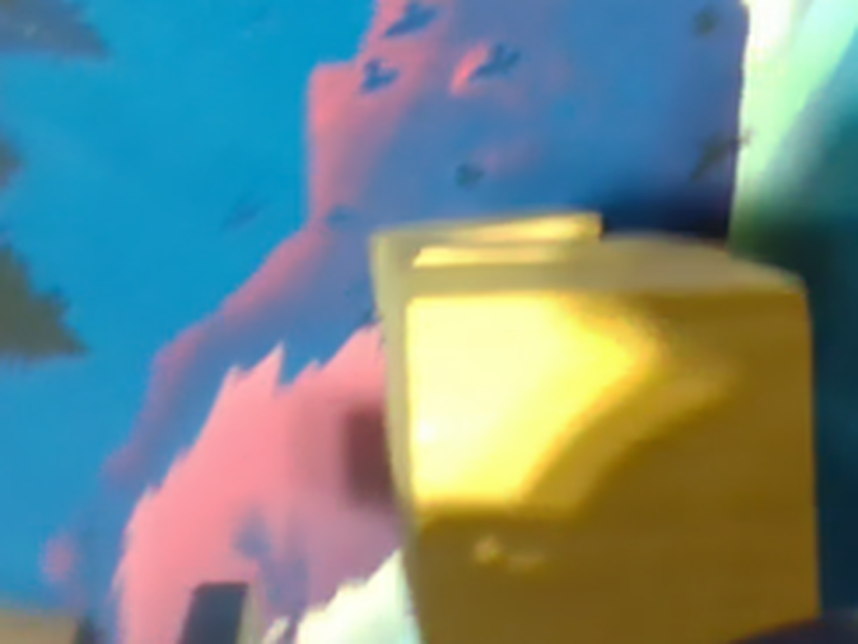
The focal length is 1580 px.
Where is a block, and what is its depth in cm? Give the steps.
Location: (604, 358)
Edge pixels: (409, 458), (811, 443)
Span in the image = √((811 − 409)² + (458 − 443)²) = 402 px
Real span ≈ 6.0 cm
Distance = focal length × real span ÷ span in the image = 1580 × 6.0 ÷ 402 = 23.6 cm
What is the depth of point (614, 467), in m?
0.237
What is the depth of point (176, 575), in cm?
47.0
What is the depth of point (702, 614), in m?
0.241
